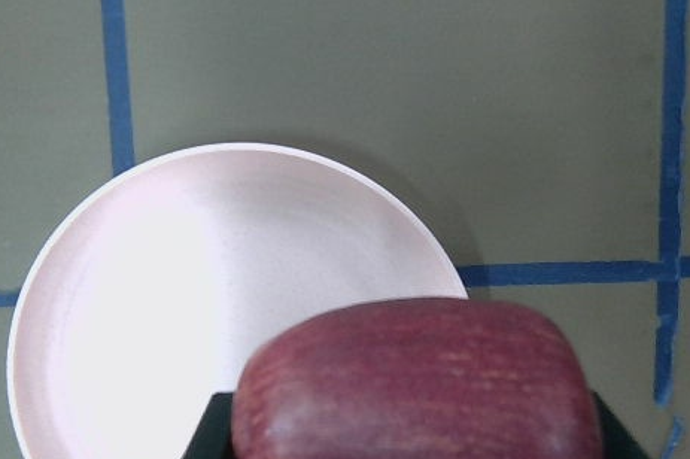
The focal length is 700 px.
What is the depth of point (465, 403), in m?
0.115
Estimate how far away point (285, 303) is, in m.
0.309
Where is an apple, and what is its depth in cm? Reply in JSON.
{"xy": [418, 438], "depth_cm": 11.2}
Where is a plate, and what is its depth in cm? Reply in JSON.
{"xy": [212, 246], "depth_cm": 30.4}
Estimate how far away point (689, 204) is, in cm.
30.9
